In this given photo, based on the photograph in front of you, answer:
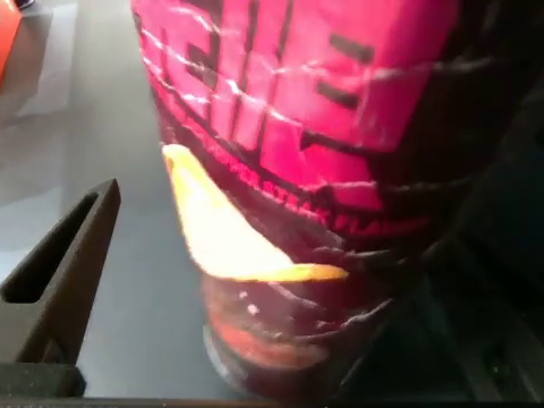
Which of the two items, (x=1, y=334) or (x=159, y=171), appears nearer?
(x=1, y=334)

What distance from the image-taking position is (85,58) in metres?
0.32

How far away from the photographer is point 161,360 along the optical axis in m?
0.16

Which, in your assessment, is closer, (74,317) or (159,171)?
(74,317)

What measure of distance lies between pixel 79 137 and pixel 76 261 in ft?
0.67

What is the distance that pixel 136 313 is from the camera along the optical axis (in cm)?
17.4

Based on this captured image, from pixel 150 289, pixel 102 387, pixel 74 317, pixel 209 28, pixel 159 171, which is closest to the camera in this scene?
pixel 209 28

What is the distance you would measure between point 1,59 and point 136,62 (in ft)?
0.39

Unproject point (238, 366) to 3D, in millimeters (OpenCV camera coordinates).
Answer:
(-10, 48, 108)

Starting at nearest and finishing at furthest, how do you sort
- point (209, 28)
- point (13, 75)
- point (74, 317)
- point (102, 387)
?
1. point (209, 28)
2. point (74, 317)
3. point (102, 387)
4. point (13, 75)

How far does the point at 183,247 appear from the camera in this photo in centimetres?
19.8

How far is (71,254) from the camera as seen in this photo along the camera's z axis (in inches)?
3.05

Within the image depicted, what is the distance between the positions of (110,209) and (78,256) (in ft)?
0.08

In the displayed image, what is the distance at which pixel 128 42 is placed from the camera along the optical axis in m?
0.33

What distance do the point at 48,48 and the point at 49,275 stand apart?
34.0cm

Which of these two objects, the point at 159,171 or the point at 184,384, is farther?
the point at 159,171

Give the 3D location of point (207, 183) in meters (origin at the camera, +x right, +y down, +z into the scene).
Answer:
(-0.011, -0.004, 0.064)

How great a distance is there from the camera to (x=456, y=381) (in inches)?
5.91

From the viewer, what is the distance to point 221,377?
15.6 centimetres

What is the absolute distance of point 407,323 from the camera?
0.17 meters

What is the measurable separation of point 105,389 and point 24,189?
0.465 feet

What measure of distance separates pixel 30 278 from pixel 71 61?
0.30 meters

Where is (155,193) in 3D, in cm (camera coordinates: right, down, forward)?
(-7.1, -0.7, 22.0)
